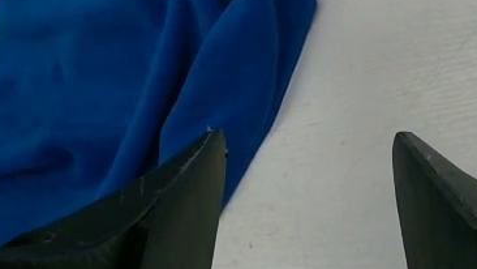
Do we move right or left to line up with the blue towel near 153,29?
Left

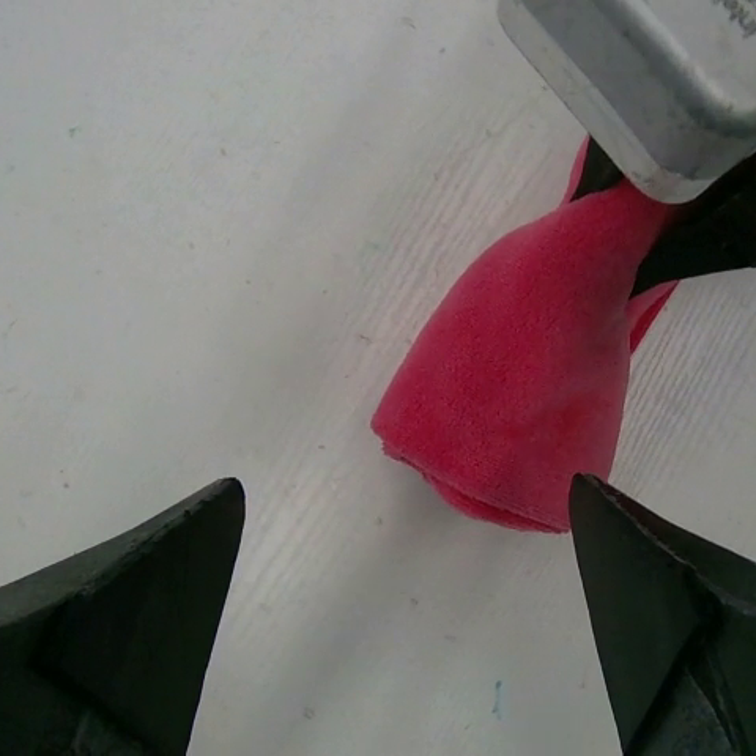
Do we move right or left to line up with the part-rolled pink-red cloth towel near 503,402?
Right

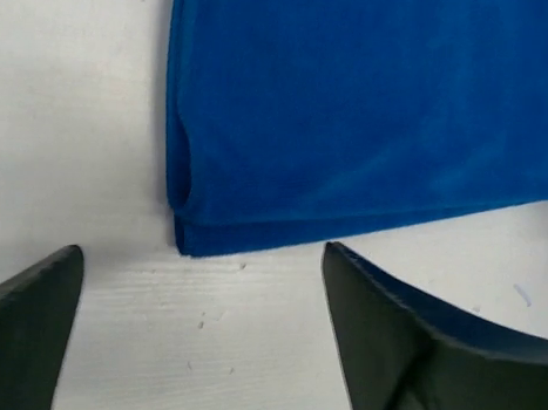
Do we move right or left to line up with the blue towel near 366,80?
Right

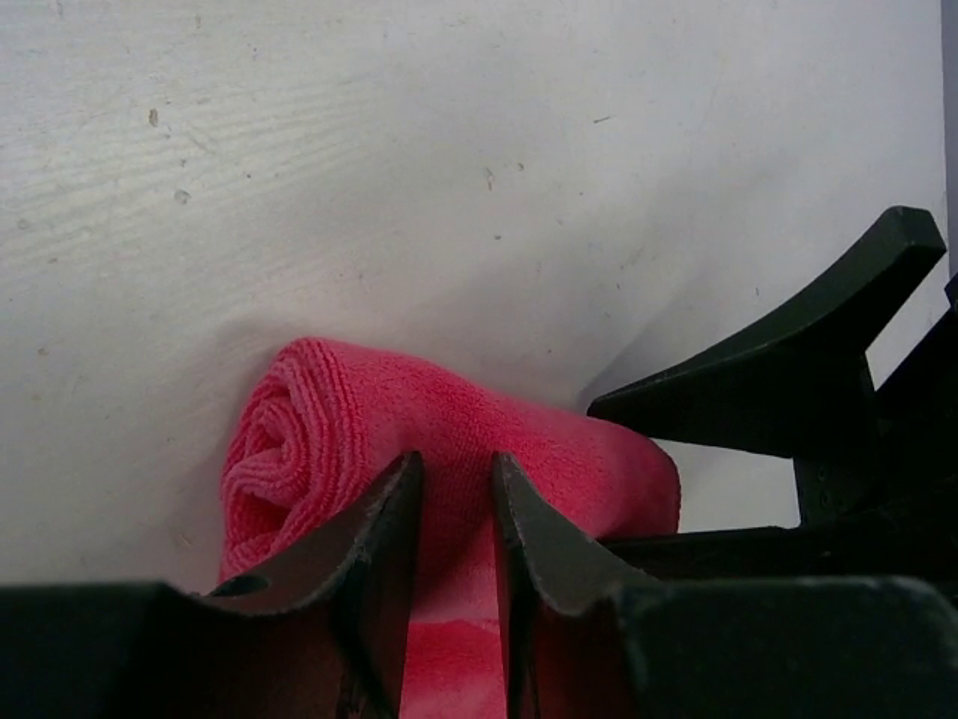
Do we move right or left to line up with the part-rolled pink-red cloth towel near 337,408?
Left

